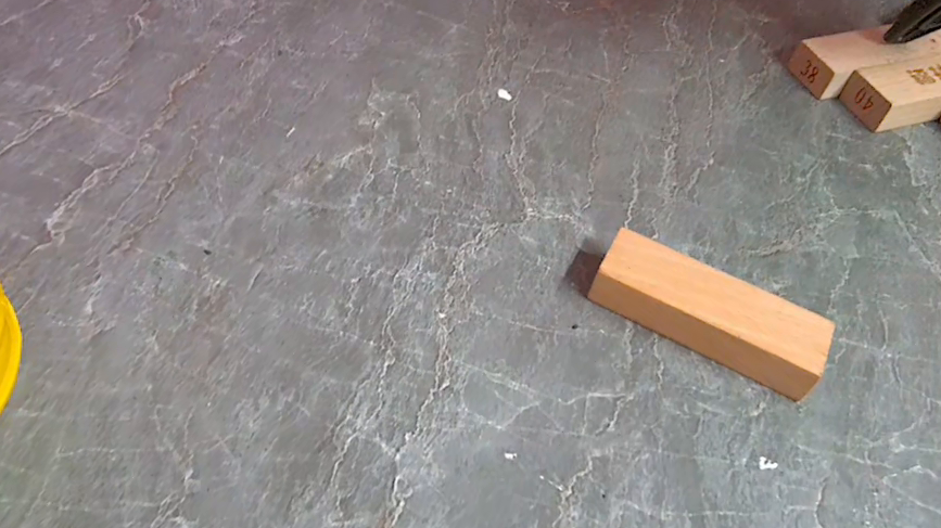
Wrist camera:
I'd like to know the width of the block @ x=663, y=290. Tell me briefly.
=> Just about 28 mm.
